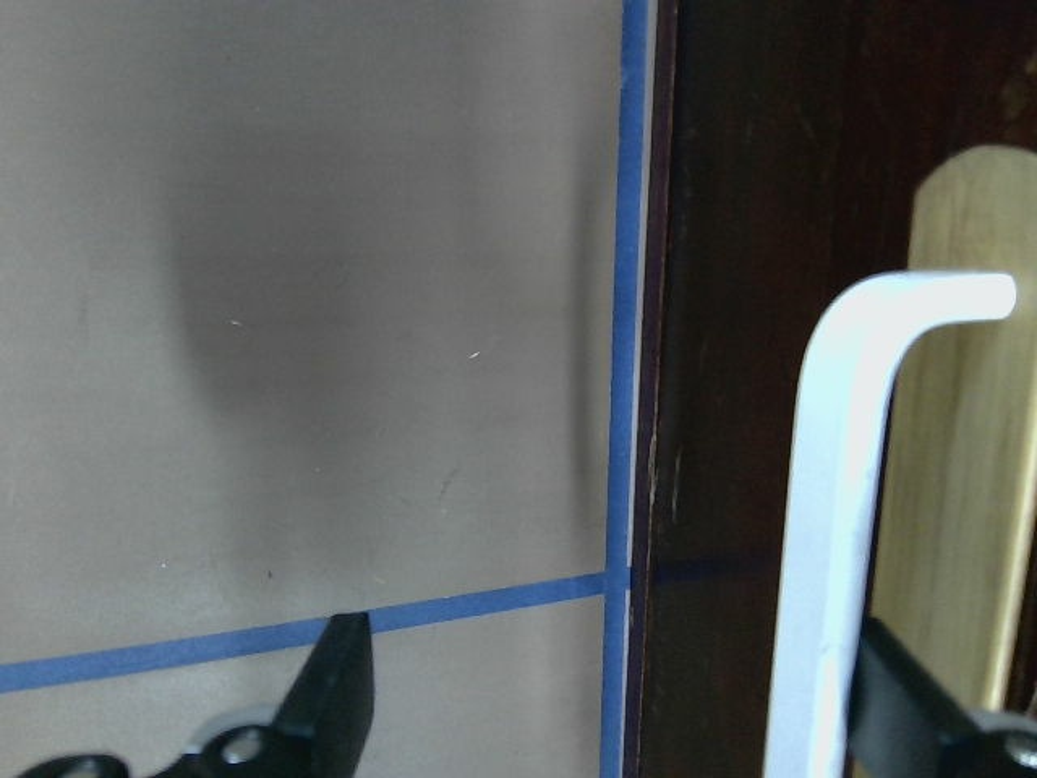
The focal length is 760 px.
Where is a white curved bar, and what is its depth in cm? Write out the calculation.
Pixel: (862, 339)
Endpoints: (768, 714), (930, 273)
Span in pixels = √((930 - 768)² + (714 - 273)²) = 470 px
Real span ≈ 8.7 cm
Depth = focal length · real span / span in pixels = 760 · 8.7 / 470 = 14.1 cm
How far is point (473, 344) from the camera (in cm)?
27.3
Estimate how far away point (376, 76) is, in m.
0.243
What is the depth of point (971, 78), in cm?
15.6
